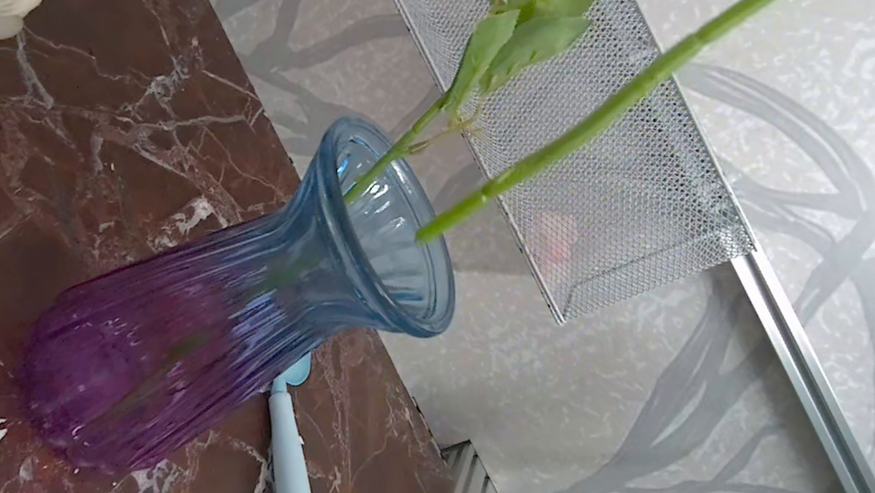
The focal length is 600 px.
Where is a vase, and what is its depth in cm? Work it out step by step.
Pixel: (172, 336)
Endpoints: (25, 393), (431, 206)
Span in the image = sqrt((431 - 25)^2 + (393 - 206)^2) = 447 px
Real span ≈ 22.8 cm
Distance from the camera = focal length * real span / span in the image = 600 * 22.8 / 447 = 30.6 cm
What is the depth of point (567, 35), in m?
0.29
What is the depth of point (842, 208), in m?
0.57
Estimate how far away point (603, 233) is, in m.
0.62
